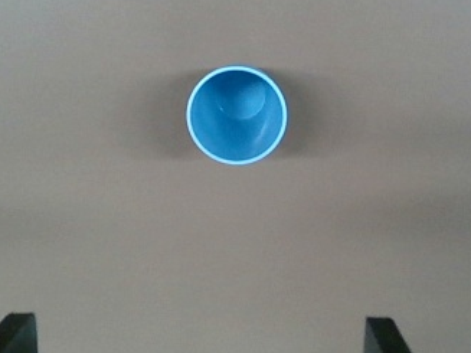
<question>Give the distance from the end effector fingertips to the cup at pixel (236, 107). Use m.</question>
<answer>Approx. 0.383 m</answer>
